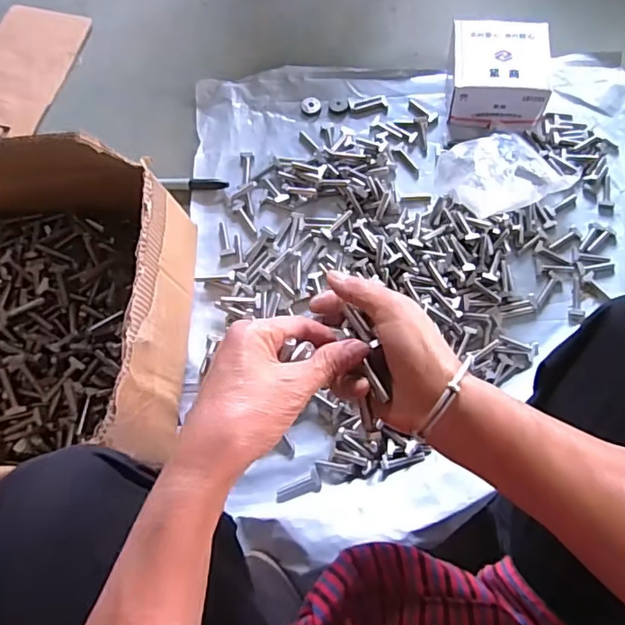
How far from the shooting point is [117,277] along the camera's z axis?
68.4 cm

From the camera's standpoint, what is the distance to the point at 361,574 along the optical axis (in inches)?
14.29

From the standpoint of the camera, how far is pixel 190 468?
0.926 feet

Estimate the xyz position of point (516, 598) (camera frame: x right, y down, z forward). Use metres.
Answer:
(0.140, 0.191, 0.356)

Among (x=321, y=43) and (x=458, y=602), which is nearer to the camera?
(x=458, y=602)

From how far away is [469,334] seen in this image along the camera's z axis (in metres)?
0.68

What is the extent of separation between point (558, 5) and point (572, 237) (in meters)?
0.47

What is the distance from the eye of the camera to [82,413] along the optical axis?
2.171ft

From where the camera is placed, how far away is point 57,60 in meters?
0.92

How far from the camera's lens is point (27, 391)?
0.66 meters

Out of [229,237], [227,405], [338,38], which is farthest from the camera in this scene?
[338,38]

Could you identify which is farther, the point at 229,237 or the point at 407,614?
the point at 229,237

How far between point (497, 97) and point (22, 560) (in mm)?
739

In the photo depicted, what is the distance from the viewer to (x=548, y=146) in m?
0.75

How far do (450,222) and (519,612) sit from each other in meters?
0.49

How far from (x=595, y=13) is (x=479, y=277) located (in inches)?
22.67

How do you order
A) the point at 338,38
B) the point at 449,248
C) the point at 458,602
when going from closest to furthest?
1. the point at 458,602
2. the point at 449,248
3. the point at 338,38

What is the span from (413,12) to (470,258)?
0.48 meters

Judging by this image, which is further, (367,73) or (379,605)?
(367,73)

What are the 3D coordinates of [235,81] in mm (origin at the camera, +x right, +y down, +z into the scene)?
(-123, -383, 846)

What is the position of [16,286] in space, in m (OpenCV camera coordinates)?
(-0.352, -0.037, 0.689)

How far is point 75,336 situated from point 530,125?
700 mm

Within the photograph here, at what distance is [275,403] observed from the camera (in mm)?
301
